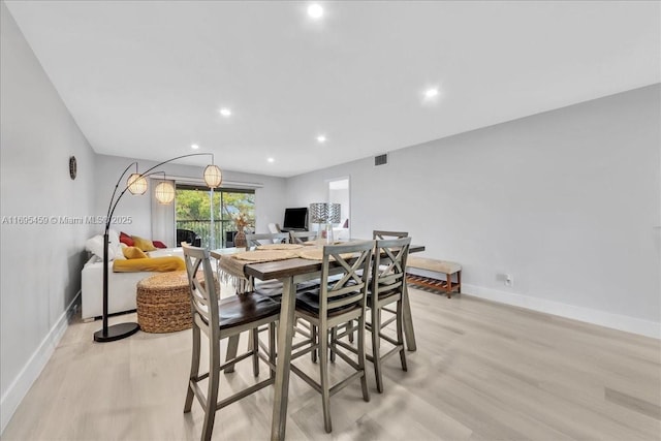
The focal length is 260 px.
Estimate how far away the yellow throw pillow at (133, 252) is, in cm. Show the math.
Endpoints: (122, 253), (146, 253)
True span ≈ 30.1 cm
Span in pixels = 146 − 122 = 24 px
Distance from the camera = focal length × true span ÷ span in pixels = 260 × 30.1 ÷ 24 = 326.1 cm
